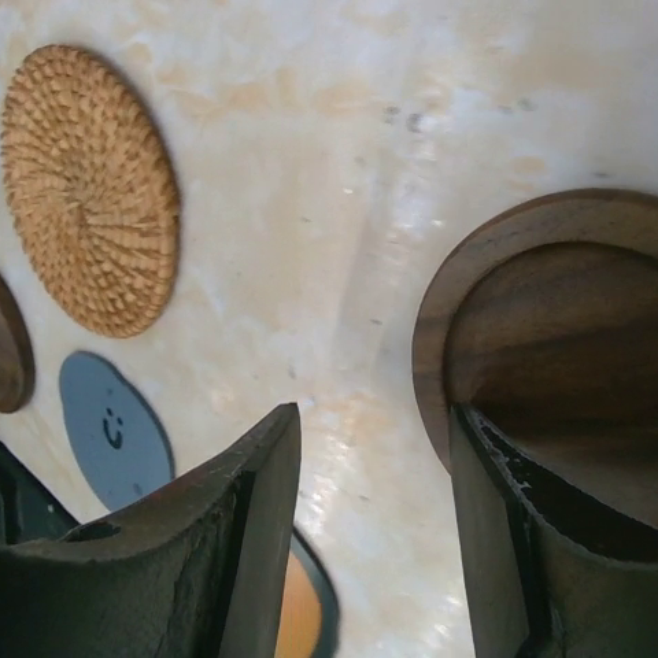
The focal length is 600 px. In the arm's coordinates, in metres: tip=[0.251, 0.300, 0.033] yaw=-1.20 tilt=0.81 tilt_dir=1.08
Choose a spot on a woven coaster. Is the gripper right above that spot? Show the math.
Woven coaster: at (89, 184)
Spot straight below the gripper: (416, 390)
Offset right in the image ≈ -0.136 m
Offset up in the image ≈ 0.052 m
Image right, in the arm's axes = (cos(yaw), sin(yaw)) = (cos(-1.20), sin(-1.20)) = (0.362, -0.932)
Image up, in the arm's axes = (-sin(yaw), cos(yaw)) = (0.932, 0.362)
Move = offset right * image right + offset up * image up = -0.136 * (0.362, -0.932) + 0.052 * (0.932, 0.362) = (-0.001, 0.146) m
New position = tip + move = (0.251, 0.300) + (-0.001, 0.146) = (0.250, 0.446) m
Length of the move = sqrt((-0.001)^2 + 0.146^2) = 0.146 m
Lined up (within 0.02 m)? 0.146 >= 0.02, so no
